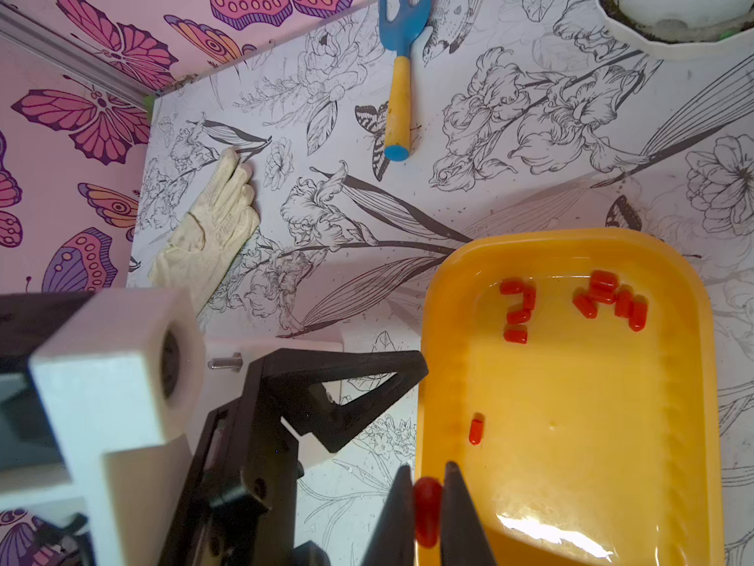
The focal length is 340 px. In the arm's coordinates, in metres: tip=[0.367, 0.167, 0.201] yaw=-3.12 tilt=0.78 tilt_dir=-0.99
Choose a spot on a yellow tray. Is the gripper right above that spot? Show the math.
Yellow tray: at (591, 469)
Going straight down, the gripper lands at: (540, 405)
Gap right in the picture ≈ 0.032 m
Gap up in the picture ≈ -0.040 m
Picture right, in the arm's axes = (cos(yaw), sin(yaw)) = (cos(-3.12), sin(-3.12)) = (-1.000, -0.022)
Picture up, in the arm's axes = (-sin(yaw), cos(yaw)) = (0.022, -1.000)
Move = gap right × picture right + gap up × picture up = 0.032 × (-1.000, -0.022) + (-0.040) × (0.022, -1.000) = (-0.033, 0.039) m
Goal = tip + move = (0.367, 0.167) + (-0.033, 0.039) = (0.334, 0.206) m
Length of the move = √((-0.033)² + 0.039²) = 0.051 m
Lined up (within 0.02 m)? 0.051 ≥ 0.02, so no
